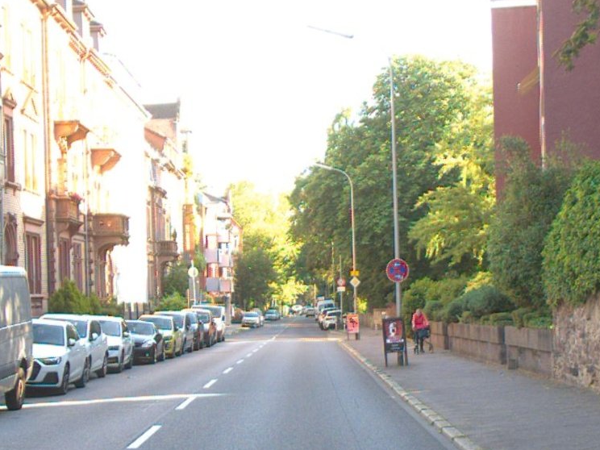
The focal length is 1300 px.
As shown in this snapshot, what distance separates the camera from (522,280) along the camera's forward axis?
27949 millimetres

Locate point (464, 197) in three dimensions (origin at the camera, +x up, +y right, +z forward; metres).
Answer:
(1.47, 9.28, 74.20)

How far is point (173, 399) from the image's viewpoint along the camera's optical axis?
22.8 meters

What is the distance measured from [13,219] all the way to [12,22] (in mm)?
7019

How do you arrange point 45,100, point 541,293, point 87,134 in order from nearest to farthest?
point 541,293
point 45,100
point 87,134

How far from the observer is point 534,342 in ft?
89.0

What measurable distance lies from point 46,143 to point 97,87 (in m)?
13.5

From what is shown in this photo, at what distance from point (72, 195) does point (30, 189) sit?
4396 millimetres

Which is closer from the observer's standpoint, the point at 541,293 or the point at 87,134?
the point at 541,293

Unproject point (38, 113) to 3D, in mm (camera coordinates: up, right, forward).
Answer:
(4120, -10128, 50414)

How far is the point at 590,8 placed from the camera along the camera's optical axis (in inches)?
519

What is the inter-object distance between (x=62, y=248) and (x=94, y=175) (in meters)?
9.88

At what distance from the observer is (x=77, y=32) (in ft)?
207

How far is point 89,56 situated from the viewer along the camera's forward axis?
2428 inches

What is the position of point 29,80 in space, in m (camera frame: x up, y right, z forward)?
(5.30, -10.43, 50.26)

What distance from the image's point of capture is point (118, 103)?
242 ft

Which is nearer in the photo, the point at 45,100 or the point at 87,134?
the point at 45,100

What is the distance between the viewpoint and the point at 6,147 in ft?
129

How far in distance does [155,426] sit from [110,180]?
53.4 metres

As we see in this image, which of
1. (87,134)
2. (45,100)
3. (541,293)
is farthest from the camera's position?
(87,134)

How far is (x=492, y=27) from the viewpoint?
5835 cm

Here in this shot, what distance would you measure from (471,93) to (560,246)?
5566 centimetres

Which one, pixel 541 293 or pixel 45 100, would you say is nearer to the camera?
pixel 541 293
